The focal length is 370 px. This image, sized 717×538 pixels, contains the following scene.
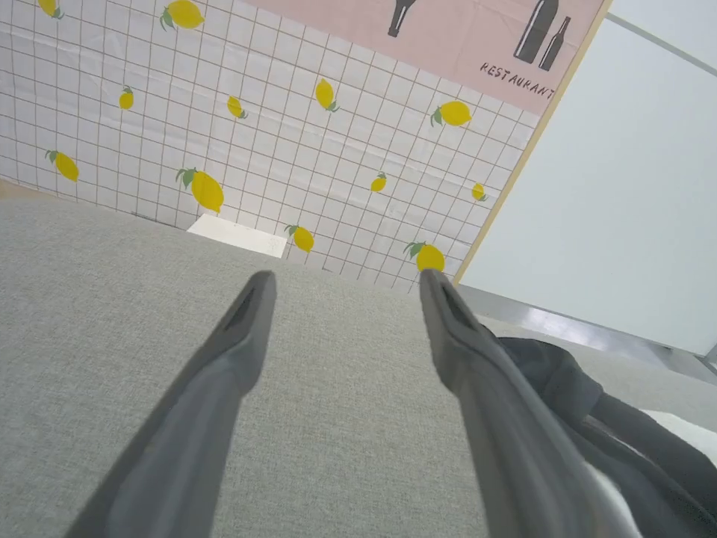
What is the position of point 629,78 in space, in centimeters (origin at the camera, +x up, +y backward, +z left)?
(46.1, -89.9, -65.4)

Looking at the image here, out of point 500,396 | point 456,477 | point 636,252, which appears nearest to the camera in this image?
point 500,396

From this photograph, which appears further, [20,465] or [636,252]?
[636,252]

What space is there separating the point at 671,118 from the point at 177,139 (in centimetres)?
120.4

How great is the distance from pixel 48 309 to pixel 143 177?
668mm

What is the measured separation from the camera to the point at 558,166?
99.7 cm

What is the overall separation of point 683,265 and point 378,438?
1351mm

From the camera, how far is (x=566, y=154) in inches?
38.73

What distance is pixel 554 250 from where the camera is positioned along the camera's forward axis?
1123mm

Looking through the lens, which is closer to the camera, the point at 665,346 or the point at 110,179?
the point at 110,179

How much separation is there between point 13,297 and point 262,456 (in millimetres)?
210

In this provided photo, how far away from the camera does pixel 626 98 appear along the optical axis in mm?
922

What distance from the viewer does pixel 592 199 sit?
104.9 cm

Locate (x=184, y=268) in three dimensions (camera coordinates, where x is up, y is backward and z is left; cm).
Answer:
(0.1, -32.7, 16.0)

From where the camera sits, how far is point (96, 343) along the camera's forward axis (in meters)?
0.23

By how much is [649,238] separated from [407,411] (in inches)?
46.76

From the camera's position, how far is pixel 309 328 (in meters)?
0.32

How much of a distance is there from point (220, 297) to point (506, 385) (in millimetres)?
278

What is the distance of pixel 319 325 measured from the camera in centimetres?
32.4

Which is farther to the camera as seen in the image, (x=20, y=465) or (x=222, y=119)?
(x=222, y=119)

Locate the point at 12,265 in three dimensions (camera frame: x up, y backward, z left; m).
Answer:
(0.002, -0.262, 0.269)

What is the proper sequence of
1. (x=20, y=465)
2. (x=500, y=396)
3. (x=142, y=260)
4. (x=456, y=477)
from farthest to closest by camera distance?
(x=142, y=260), (x=456, y=477), (x=20, y=465), (x=500, y=396)

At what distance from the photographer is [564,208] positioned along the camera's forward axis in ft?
3.47
